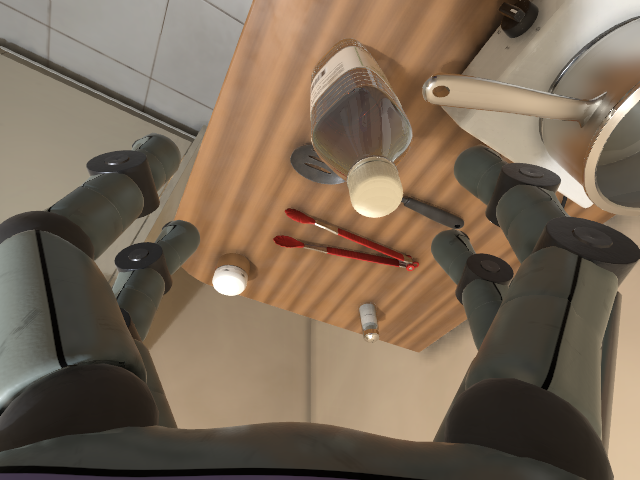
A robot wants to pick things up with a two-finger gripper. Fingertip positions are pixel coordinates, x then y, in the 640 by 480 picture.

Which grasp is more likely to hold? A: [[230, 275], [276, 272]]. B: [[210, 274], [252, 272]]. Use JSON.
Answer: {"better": "B", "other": "finger_hits_object"}

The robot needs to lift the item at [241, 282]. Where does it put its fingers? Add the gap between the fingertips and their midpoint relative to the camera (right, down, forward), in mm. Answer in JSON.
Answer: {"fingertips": [[209, 269], [253, 278]], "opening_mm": 83, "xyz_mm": [-166, 63, 632]}

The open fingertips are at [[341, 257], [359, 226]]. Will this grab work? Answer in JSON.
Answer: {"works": true}

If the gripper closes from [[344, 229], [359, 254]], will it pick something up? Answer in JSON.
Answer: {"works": false, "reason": "finger_hits_object"}

